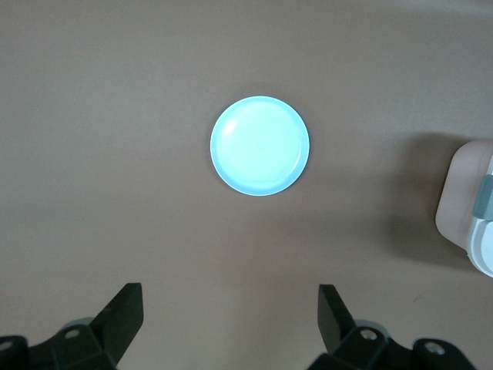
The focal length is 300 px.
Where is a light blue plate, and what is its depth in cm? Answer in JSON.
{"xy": [259, 139], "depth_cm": 57.4}
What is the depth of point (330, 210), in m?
0.59
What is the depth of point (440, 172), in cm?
57.7
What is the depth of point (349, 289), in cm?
61.9
